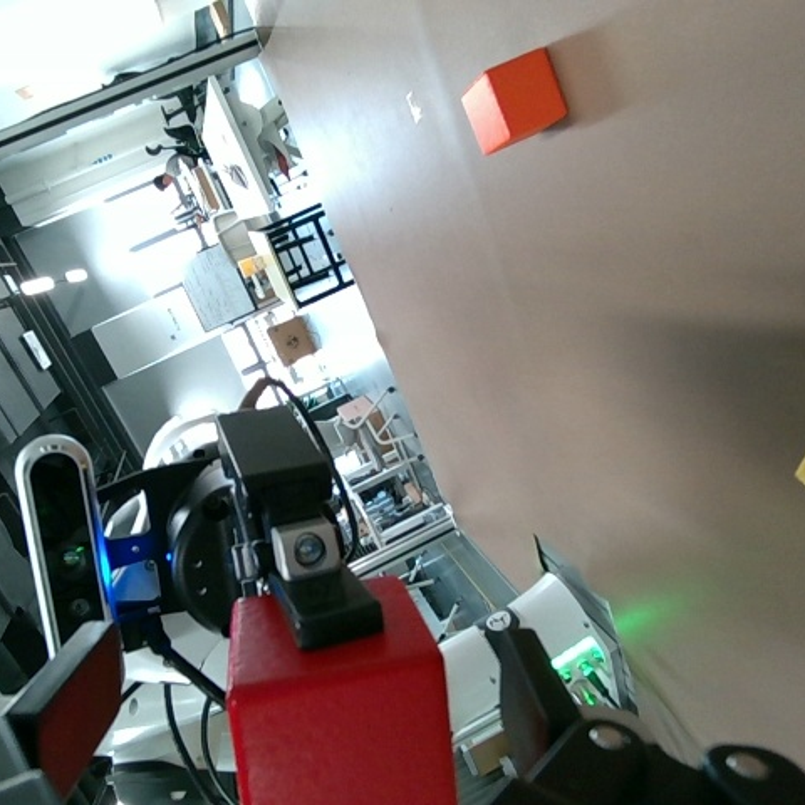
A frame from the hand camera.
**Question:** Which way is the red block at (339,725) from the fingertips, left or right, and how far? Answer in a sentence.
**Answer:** Laterally, the red block at (339,725) lies away from the gripper tips by 6 millimeters to the right.

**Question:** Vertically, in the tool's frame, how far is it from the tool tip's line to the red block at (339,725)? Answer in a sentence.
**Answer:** According to the wrist camera, the red block at (339,725) sits relative to the claw's center line at 22 millimeters down.

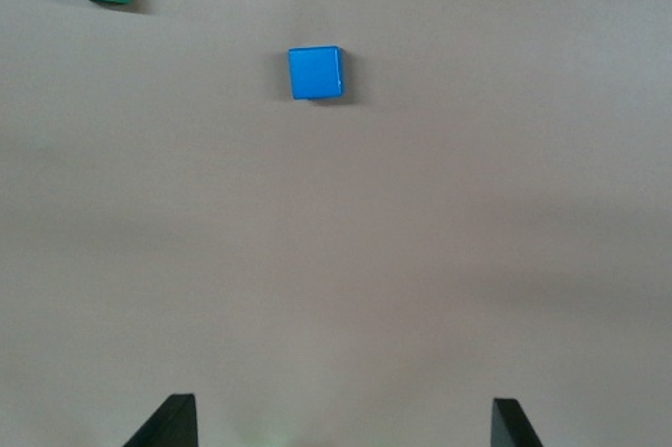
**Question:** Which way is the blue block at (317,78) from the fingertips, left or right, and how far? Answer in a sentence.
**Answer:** Laterally, the blue block at (317,78) lies away from the gripper tips by 52 millimeters to the left.

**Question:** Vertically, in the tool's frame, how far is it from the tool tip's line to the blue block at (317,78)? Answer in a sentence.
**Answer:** According to the wrist camera, the blue block at (317,78) sits relative to the claw's center line at 169 millimeters up.

